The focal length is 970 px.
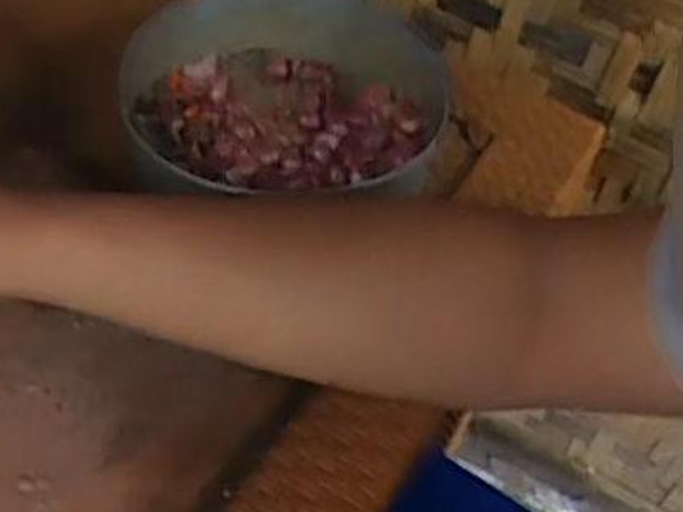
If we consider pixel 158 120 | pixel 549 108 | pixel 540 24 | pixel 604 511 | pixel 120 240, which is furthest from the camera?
pixel 604 511

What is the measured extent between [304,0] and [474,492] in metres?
0.367

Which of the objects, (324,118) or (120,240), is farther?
(324,118)

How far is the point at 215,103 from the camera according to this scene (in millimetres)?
645

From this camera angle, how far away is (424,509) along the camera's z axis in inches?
25.15

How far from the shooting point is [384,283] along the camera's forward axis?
17.94 inches

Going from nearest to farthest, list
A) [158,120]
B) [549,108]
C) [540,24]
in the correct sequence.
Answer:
[158,120], [549,108], [540,24]

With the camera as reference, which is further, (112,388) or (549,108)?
(549,108)

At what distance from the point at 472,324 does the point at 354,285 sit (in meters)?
0.058

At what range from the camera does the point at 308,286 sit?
445 mm

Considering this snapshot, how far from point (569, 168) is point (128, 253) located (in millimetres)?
358

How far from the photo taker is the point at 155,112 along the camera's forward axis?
0.622 m

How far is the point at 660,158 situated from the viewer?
0.856 m

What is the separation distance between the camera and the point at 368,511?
46.4cm

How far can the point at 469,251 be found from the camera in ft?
1.525

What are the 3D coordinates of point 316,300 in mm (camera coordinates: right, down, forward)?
(-12, 20, 445)

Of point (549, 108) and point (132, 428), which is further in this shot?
point (549, 108)

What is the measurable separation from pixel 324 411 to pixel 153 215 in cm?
13.6

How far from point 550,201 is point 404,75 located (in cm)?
13.6

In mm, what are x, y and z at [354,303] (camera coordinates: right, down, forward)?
(6, 22, 451)

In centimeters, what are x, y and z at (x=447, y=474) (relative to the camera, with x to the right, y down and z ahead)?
(7.3, 15.1, 67.8)

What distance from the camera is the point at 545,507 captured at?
1238mm

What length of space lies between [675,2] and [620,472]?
24.69 inches
